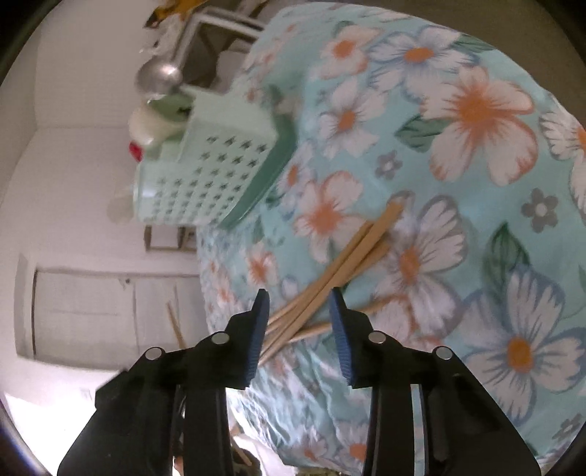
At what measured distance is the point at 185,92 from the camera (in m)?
0.140

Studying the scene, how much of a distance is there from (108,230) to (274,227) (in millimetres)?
1974

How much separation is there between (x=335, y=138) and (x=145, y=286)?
1.972m

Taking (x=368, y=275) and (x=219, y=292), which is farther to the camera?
(x=219, y=292)

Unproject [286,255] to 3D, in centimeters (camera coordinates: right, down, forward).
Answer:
(-1.0, 1.2, 18.9)

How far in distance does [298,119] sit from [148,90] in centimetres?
14.0

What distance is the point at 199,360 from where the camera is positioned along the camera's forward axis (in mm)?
64

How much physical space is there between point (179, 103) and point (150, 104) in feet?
0.098

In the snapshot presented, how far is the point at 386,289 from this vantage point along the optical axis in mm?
112

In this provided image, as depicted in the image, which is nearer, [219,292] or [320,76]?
[320,76]

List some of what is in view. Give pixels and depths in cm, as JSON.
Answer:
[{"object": "basket", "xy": [216, 161], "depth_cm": 18.1}]

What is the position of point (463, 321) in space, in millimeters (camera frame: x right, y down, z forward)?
(72, 36, 75)

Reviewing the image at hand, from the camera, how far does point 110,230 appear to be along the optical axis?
1396mm

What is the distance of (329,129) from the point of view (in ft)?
0.490

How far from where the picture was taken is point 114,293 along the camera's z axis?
134.6 cm

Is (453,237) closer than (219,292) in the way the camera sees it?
Yes

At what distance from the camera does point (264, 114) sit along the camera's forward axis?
192 mm

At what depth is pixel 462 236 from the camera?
79 millimetres
